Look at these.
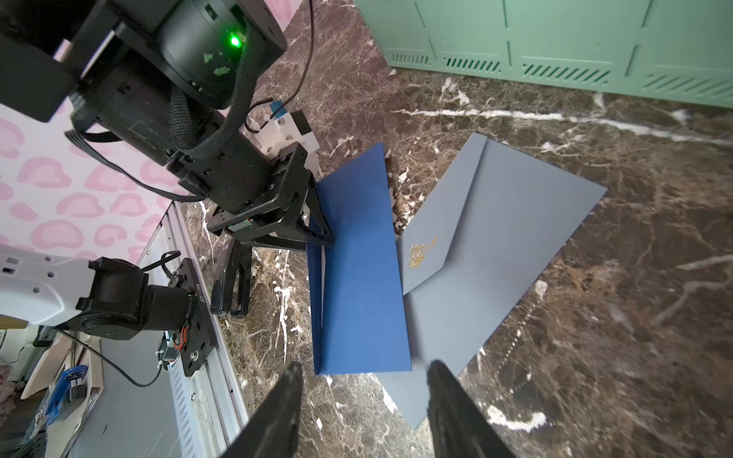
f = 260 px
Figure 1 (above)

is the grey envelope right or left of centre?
right

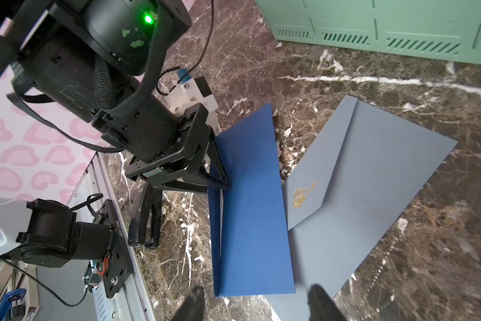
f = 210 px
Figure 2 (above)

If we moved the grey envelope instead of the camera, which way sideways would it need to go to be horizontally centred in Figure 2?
left

